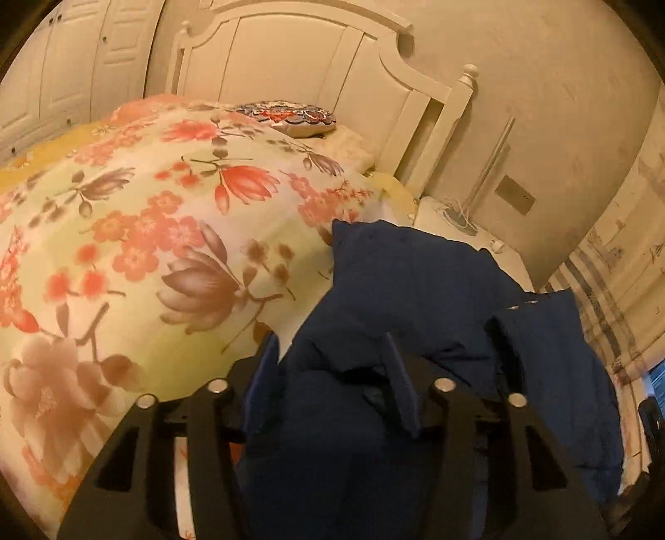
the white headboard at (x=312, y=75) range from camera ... 78.4 centimetres
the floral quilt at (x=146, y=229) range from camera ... 12.7 centimetres
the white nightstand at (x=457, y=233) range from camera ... 77.3 centimetres
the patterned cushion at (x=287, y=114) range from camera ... 61.7 centimetres
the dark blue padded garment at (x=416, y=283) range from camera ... 16.3 centimetres
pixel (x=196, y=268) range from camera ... 13.7 centimetres
